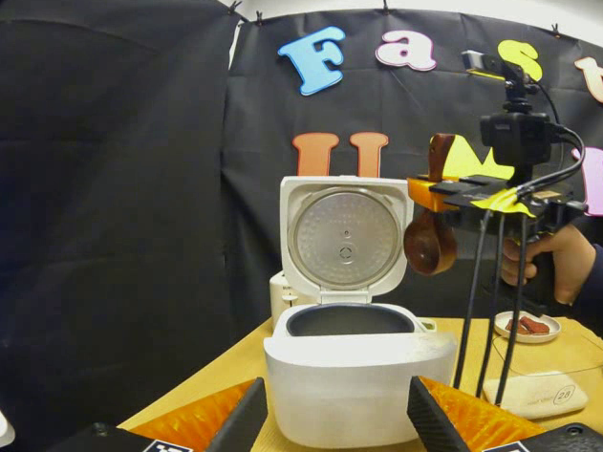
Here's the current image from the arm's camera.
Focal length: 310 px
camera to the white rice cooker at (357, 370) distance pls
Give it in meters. 0.251 meters
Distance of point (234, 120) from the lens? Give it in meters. 1.117 meters
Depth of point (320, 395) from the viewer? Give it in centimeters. 25.8 centimeters
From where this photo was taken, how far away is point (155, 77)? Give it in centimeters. 82.8 centimeters
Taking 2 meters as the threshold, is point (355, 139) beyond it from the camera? no
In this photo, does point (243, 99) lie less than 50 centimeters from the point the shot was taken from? no
